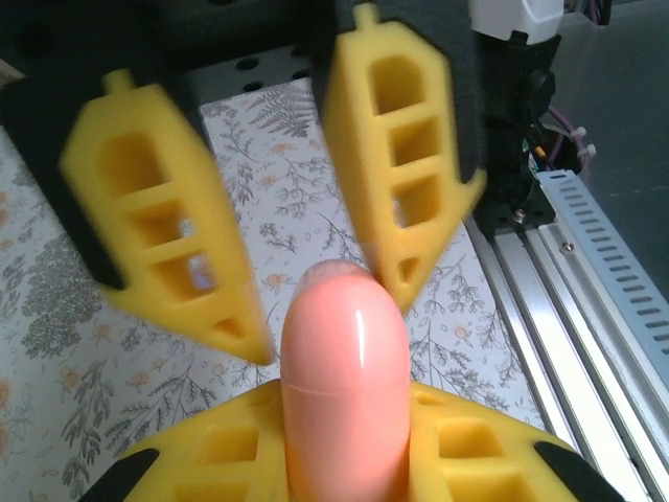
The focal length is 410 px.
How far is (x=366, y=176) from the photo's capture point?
0.266 feet

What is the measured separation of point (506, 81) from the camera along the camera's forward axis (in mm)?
317

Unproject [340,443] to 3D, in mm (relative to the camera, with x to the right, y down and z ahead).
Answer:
(0, 28, 59)

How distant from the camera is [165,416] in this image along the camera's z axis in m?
0.32

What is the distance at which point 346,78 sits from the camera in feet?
0.25

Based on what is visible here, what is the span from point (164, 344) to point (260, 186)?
0.657ft

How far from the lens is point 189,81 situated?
108mm

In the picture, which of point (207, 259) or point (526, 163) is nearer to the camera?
point (207, 259)

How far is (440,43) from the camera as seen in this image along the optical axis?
0.249ft

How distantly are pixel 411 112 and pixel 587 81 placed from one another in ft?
1.88

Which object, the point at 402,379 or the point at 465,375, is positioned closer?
the point at 402,379

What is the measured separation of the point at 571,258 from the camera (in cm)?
36.2

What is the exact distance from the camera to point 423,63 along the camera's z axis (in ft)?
0.25

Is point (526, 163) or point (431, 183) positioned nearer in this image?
point (431, 183)

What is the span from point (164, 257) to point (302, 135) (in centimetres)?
45.9

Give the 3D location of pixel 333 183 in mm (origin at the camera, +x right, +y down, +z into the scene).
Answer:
(-5, -76, 454)

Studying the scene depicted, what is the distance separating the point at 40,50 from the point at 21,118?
0.47 inches

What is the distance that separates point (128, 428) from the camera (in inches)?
12.41

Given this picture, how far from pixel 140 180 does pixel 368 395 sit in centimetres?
5.9

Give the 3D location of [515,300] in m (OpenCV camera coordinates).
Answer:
(0.154, 0.042, 0.351)

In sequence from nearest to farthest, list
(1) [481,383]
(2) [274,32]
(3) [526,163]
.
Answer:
(2) [274,32]
(1) [481,383]
(3) [526,163]

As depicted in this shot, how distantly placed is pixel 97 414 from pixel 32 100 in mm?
334

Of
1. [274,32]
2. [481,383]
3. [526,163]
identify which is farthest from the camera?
[526,163]
